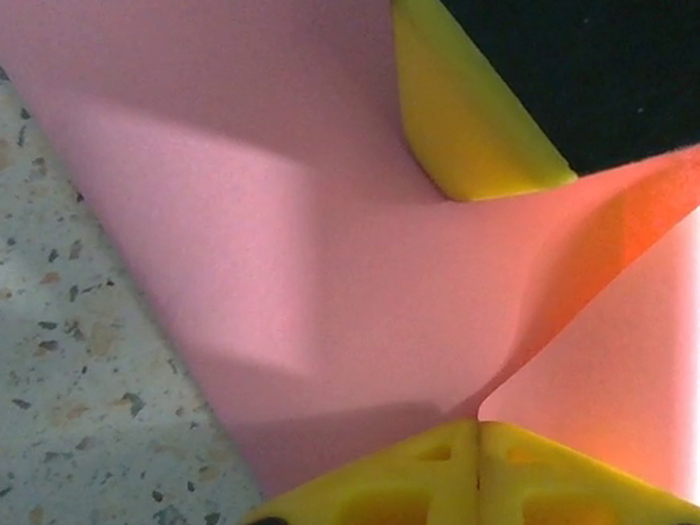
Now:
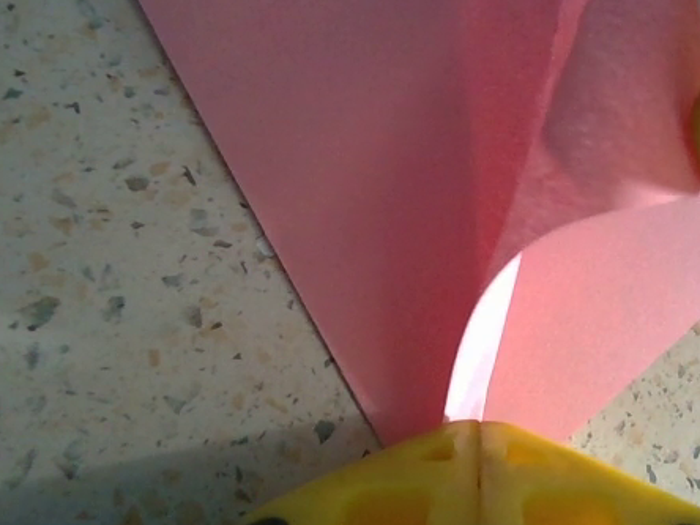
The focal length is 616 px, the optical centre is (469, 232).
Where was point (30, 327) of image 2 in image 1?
out of view
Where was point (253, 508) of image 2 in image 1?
on the gripper
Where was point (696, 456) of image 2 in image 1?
out of view
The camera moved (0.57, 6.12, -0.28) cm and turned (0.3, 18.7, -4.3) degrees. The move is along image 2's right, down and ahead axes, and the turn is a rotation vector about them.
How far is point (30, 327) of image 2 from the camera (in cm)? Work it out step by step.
Same point in image 1: out of view, so can't triangulate
Depth by eye ~ 7.6 cm
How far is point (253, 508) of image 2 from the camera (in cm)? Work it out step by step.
Same point in image 1: it moves with the camera, so can't triangulate
Depth by eye ~ 8.2 cm
